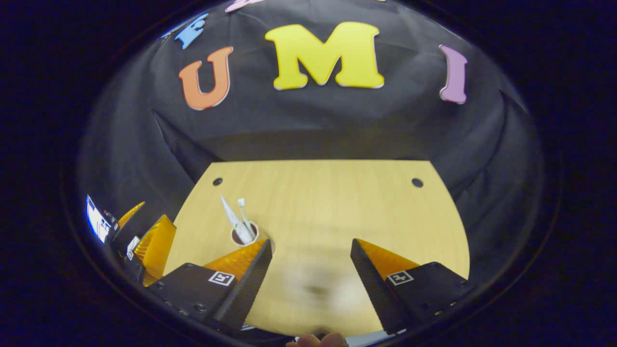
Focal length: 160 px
Q: Tell me which of pixel (273, 202) and pixel (344, 76) sits nearer to the lens.
A: pixel (344, 76)
Q: Which is nearer to the camera, would you say: pixel (258, 120) or pixel (416, 108)?
A: pixel (416, 108)
Q: Tell me how far into the scene pixel (417, 222) sits, measured from the camera. No need to be exact.
A: 395 mm
